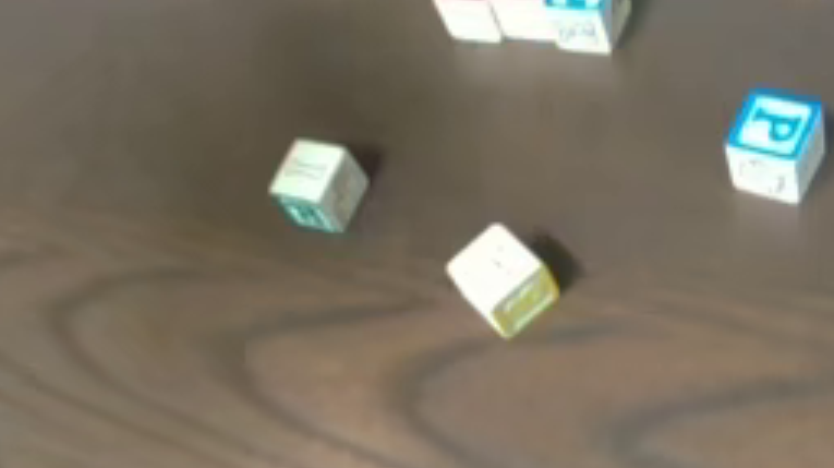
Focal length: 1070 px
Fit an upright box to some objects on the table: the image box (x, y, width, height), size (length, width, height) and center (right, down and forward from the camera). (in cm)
small letter cube: [726, 88, 98, 115]; [3.3, 3.2, 3.0]; [14.7, -3.3, 43.2] cm
small letter cube: [448, 226, 111, 111]; [3.3, 3.2, 3.0]; [3.7, 2.2, 44.6] cm
small letter cube: [271, 141, 95, 91]; [3.3, 3.0, 3.0]; [-4.5, -1.9, 51.1] cm

